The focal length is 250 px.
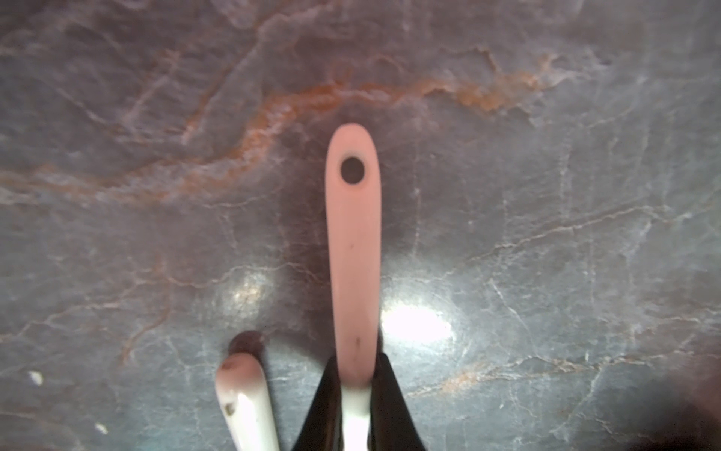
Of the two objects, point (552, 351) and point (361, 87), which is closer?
point (361, 87)

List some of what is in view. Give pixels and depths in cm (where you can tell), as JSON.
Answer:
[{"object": "spoon", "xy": [353, 235]}, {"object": "counter", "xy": [546, 235], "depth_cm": 8.4}]

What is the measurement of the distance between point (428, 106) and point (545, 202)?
1.89 inches

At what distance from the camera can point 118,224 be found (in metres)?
0.073

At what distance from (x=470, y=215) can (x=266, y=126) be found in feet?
0.212

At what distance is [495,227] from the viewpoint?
8.2 cm

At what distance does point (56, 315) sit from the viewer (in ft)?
0.265

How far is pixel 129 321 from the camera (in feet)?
0.273

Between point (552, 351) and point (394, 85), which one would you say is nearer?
point (394, 85)

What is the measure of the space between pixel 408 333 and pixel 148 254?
0.088 meters

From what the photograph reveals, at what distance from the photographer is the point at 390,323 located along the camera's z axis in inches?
3.60

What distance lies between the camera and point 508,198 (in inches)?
3.09

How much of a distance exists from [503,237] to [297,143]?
70 millimetres

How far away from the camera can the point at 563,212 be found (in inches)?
3.21

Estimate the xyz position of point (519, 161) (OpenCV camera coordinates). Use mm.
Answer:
(48, -17, 75)

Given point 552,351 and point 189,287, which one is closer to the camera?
point 189,287

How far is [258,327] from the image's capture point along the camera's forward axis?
88mm

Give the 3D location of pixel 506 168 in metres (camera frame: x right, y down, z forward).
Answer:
(0.044, -0.015, 0.075)
